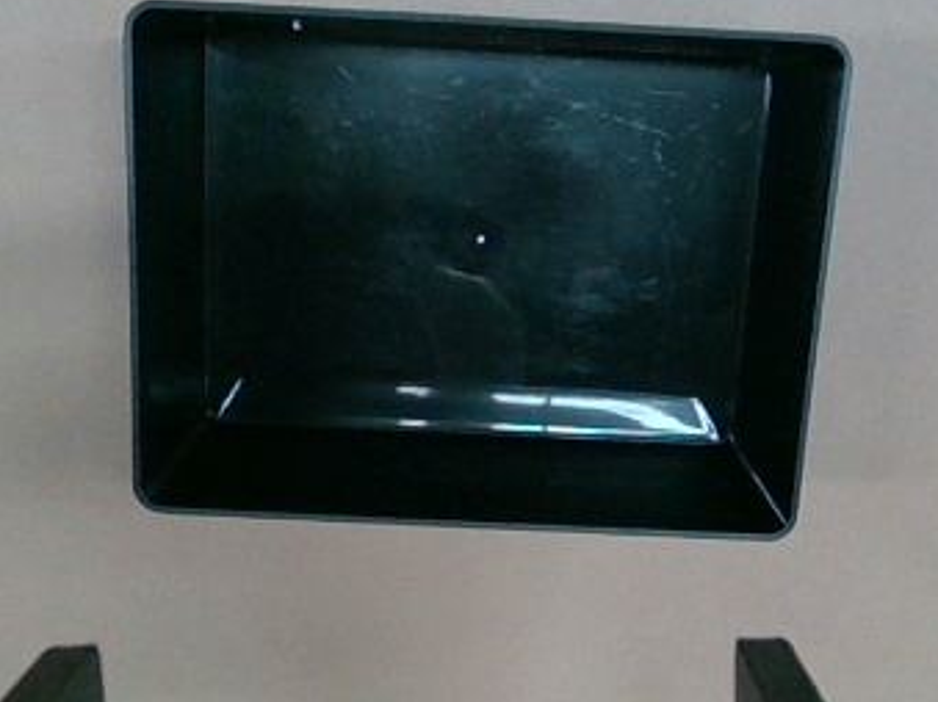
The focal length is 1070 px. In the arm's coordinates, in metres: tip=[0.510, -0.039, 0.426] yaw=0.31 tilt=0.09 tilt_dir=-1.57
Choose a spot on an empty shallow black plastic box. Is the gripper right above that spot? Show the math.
Empty shallow black plastic box: pixel (477, 269)
Where the gripper would land: (485, 220)
Offset right in the image ≈ -0.004 m
Offset up in the image ≈ -0.027 m
Image right, in the arm's axes = (cos(yaw), sin(yaw)) = (cos(0.31), sin(0.31)) = (0.952, 0.305)
Image up, in the arm's axes = (-sin(yaw), cos(yaw)) = (-0.305, 0.952)
Move = offset right × image right + offset up × image up = -0.004 × (0.952, 0.305) + (-0.027) × (-0.305, 0.952) = (0.004, -0.027) m
New position = tip + move = (0.510, -0.039) + (0.004, -0.027) = (0.514, -0.066) m
Length of the move = √(0.004² + (-0.027)²) = 0.027 m
Lined up (within 0.02 m)? 0.027 ≥ 0.02, so no
